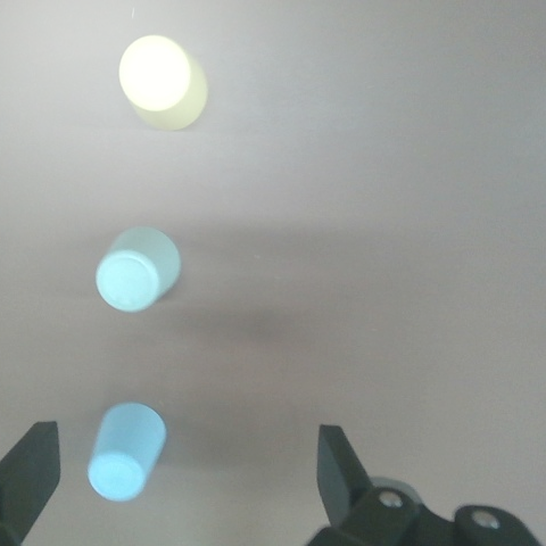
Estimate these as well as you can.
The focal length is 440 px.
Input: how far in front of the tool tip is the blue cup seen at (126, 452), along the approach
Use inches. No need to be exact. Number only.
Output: 10
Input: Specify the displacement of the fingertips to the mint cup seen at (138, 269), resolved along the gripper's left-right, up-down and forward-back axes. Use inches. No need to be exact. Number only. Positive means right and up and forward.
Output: -2, 2, 9
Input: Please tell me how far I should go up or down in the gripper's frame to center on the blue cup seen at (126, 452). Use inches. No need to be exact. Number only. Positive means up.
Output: -6
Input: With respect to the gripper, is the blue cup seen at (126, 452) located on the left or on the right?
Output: left
